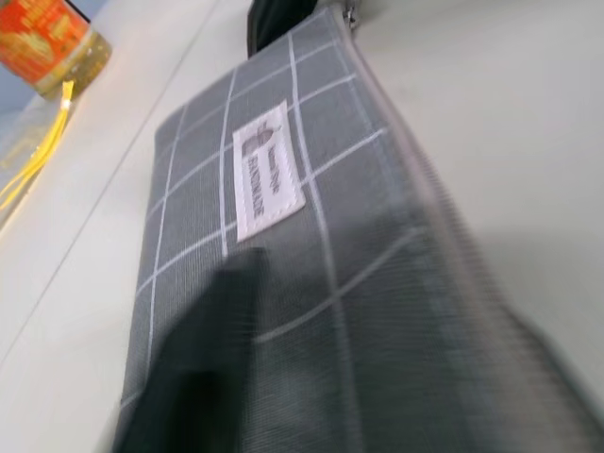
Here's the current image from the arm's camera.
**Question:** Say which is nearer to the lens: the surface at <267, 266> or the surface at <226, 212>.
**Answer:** surface at <267, 266>

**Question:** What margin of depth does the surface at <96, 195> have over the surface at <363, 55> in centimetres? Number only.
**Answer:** 8.7

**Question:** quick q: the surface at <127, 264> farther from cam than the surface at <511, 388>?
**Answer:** yes

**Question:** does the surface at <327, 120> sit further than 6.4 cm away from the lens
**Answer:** yes

